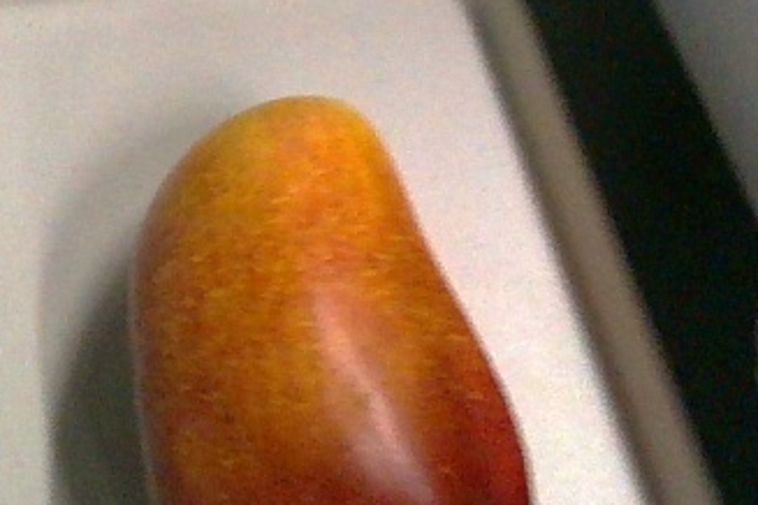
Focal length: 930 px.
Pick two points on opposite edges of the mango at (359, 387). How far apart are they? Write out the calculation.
Real span ≈ 5.6 cm
Edge pixels: (143, 415), (493, 370)
Span in pixels = √((493 − 143)² + (415 − 370)²) = 353 px
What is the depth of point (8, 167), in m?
0.213
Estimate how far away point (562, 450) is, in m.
0.187
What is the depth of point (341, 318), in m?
0.137
